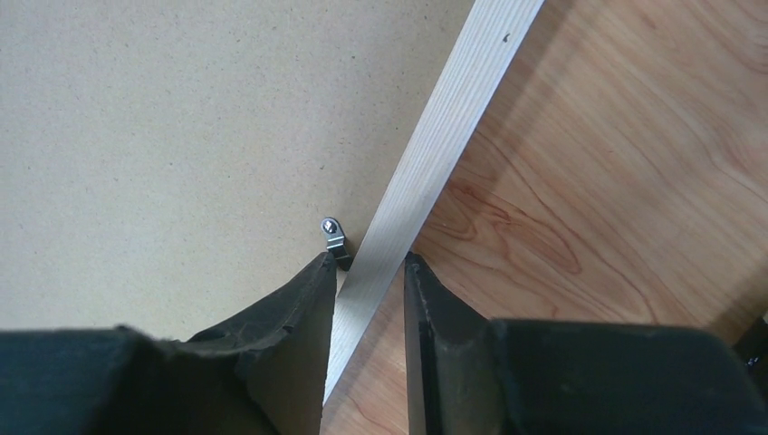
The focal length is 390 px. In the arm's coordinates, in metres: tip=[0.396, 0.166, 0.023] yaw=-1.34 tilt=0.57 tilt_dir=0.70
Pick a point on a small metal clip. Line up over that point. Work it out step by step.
Small metal clip: pixel (331, 228)
Spot straight below the gripper: (364, 262)
Error right in the picture ≈ -0.014 m
Error up in the picture ≈ 0.012 m
Picture right, in the arm's axes = (cos(yaw), sin(yaw)) = (cos(-1.34), sin(-1.34)) = (0.229, -0.973)
Picture up, in the arm's axes = (-sin(yaw), cos(yaw)) = (0.973, 0.229)
Move = error right × picture right + error up × picture up = -0.014 × (0.229, -0.973) + 0.012 × (0.973, 0.229) = (0.008, 0.016) m
Target = tip + move = (0.396, 0.166) + (0.008, 0.016) = (0.404, 0.182) m
Distance to move = √(0.008² + 0.016²) = 0.018 m
Lined up to begin with (within 0.02 m)? 0.018 < 0.02, so yes
